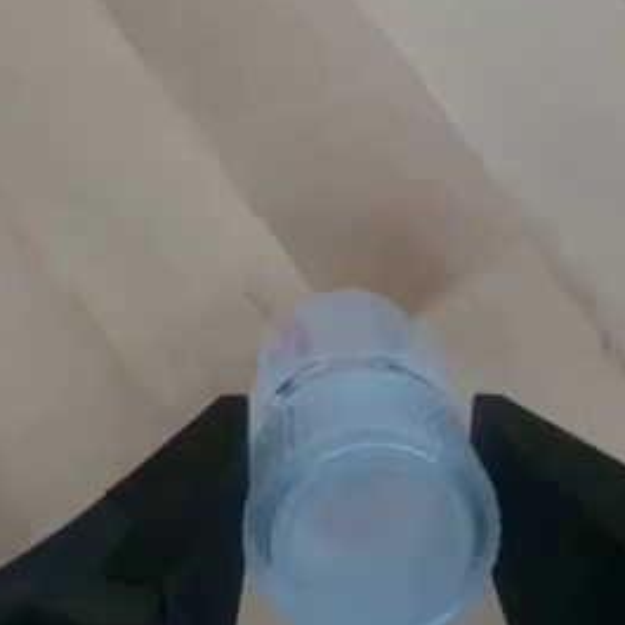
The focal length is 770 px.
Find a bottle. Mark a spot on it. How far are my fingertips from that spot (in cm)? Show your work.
Where the fingertips would meet: at (369, 434), depth ≈ 10.9 cm
Bottle: at (371, 517), depth ≈ 8.7 cm
Forward = object depth − fingertip depth = 8.7 − 10.9 = -2.2 cm
Right of the fingertips ≈ -0.2 cm
Down from the fingertips ≈ 0.6 cm
Total distance = √(forward² + right² + down²) = √((-2.2)² + (-0.2)² + 0.6²) = 2.3 cm
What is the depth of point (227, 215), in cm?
17.9
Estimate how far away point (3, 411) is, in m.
0.189
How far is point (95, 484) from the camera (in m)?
0.187
